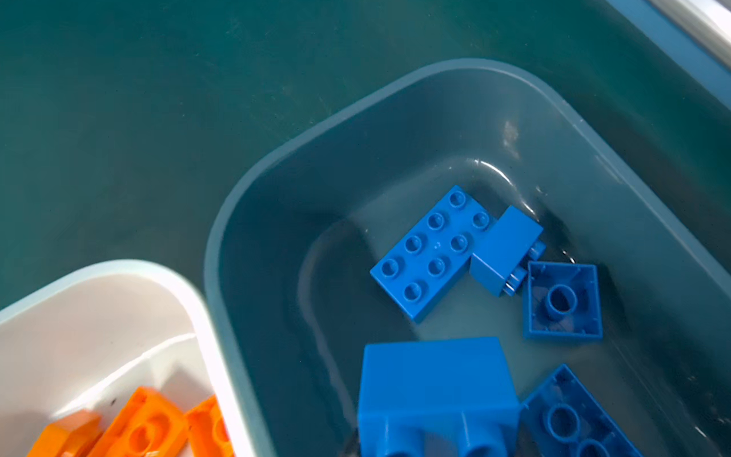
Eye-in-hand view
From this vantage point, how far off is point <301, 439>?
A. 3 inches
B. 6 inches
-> B.
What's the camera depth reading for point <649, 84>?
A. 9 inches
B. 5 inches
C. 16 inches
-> A.
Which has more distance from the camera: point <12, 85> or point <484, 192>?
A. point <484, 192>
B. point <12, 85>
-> B.
